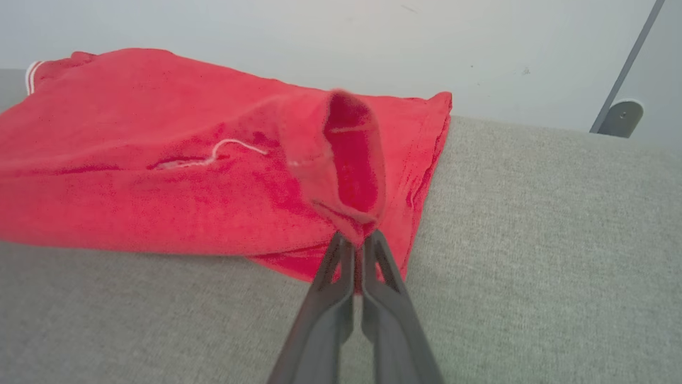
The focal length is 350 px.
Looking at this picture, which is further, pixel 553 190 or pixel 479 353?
pixel 553 190

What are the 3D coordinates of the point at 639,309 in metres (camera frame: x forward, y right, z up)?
(0.173, 0.153, -0.061)

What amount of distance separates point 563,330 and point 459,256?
0.060 m

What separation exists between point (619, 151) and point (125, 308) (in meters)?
0.349

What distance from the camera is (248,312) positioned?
18.6cm

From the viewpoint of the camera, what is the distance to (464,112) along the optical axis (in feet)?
1.577

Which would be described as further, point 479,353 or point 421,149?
point 421,149

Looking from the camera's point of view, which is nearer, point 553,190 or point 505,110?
point 553,190

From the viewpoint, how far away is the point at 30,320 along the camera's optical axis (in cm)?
19.4

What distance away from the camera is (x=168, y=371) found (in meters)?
0.171

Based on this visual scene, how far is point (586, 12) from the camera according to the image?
1.146 ft

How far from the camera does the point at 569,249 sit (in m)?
0.199

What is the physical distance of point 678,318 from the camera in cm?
16.9

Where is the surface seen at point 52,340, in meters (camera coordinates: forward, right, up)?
(0.186, -0.149, -0.077)

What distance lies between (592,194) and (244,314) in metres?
0.229

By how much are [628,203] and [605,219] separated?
1.05 inches

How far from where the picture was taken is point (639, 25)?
0.341m

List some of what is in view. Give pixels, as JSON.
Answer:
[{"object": "dark slanted bar", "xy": [646, 29]}]
